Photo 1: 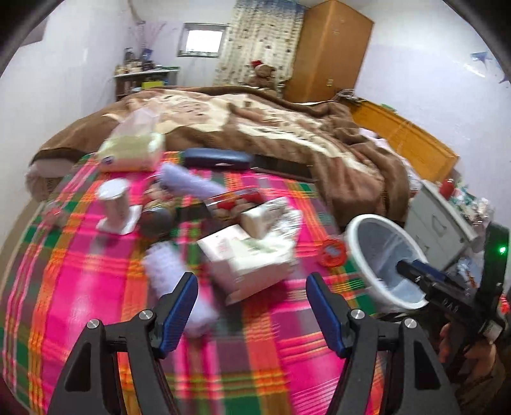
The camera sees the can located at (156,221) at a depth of 23.0 centimeters.
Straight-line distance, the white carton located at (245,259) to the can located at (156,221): 13.1 centimeters.
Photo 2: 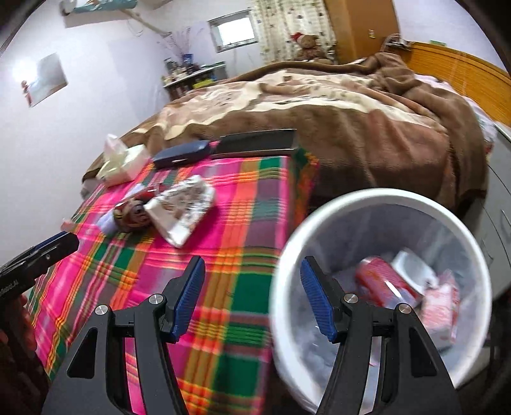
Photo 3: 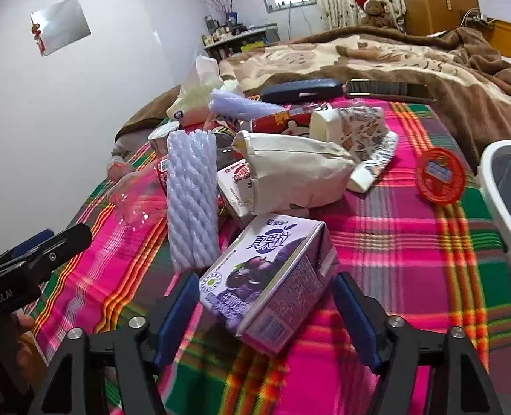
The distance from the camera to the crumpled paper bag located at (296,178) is 14.1 centimeters.
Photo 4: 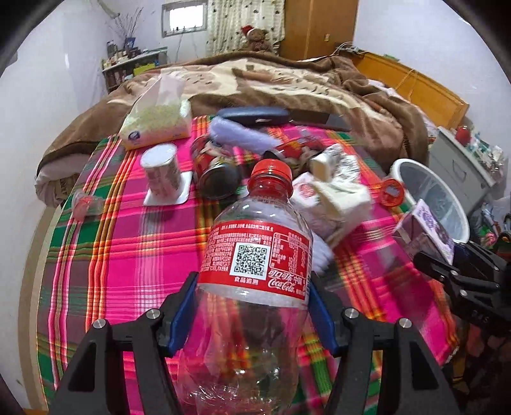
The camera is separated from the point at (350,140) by 36.6 centimeters.
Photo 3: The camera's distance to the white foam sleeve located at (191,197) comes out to 16.2 centimeters.
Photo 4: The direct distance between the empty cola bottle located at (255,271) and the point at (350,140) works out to 40.8 centimeters.
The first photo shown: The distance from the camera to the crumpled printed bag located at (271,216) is 28.2 centimeters.
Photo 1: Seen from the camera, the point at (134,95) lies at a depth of 90.6 centimeters.
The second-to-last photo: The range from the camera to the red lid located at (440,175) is 13.1 centimeters.
